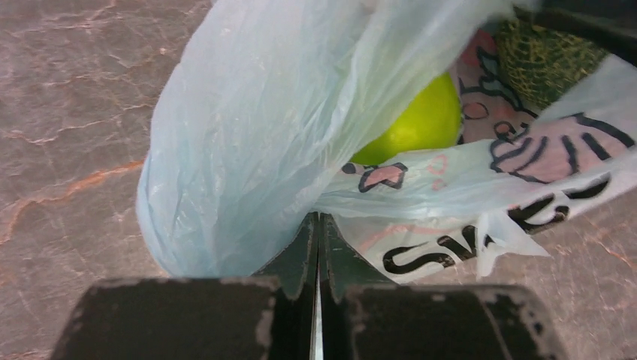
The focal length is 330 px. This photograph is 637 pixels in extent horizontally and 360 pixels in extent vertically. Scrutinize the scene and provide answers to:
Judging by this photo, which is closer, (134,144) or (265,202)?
(265,202)

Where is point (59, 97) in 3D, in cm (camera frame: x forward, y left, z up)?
(17.7, 14.5, 4.6)

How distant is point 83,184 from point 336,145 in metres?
0.142

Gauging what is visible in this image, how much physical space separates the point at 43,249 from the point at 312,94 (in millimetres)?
163

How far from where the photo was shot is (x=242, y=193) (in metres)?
0.149

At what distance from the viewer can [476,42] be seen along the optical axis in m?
0.245

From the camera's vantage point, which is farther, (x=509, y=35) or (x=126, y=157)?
(x=509, y=35)

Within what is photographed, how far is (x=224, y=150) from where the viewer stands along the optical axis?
15.4 centimetres

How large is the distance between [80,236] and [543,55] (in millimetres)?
280

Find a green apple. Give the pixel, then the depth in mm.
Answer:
(421, 124), 160 mm

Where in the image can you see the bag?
[249,135]

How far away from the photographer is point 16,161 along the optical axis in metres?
0.170

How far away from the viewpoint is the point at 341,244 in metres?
0.106

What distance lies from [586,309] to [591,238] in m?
0.055

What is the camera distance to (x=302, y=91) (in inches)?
5.99

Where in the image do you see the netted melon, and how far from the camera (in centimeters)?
(548, 61), 18.7 centimeters

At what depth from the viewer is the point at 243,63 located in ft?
0.528

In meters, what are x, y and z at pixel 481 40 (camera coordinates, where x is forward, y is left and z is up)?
(0.246, -0.120, 0.108)

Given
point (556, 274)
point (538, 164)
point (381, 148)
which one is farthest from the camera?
point (556, 274)

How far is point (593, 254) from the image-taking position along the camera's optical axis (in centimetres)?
25.7
